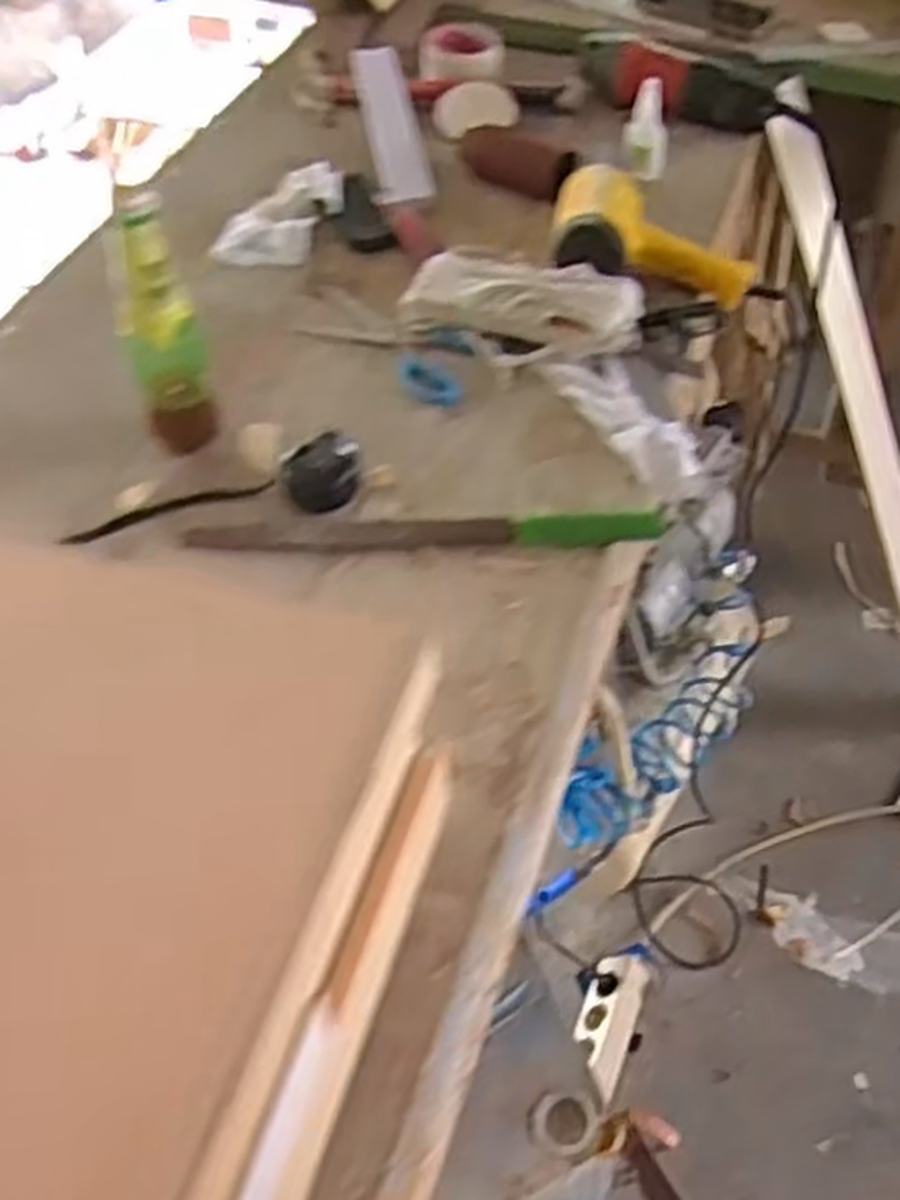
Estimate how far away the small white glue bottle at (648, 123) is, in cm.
117.5
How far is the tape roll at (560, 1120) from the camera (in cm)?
102.1
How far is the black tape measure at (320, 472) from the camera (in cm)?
88.2
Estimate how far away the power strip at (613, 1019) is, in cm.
138.0
